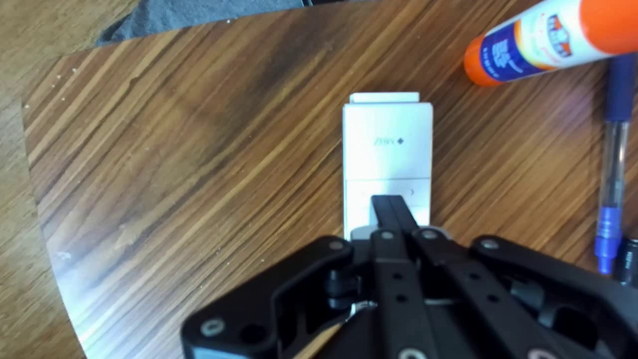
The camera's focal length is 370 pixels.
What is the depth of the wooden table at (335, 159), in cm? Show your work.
Physical size ≈ 30.2 cm
Endpoints: (40, 224), (599, 102)
Size in pixels = √((599 - 40)² + (224 - 102)²) = 572 px
Distance = focal length · physical size / size in pixels = 370 · 30.2 / 572 = 19.5 cm
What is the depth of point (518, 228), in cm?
20.5
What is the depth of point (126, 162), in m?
0.186
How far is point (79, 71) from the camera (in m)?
0.179
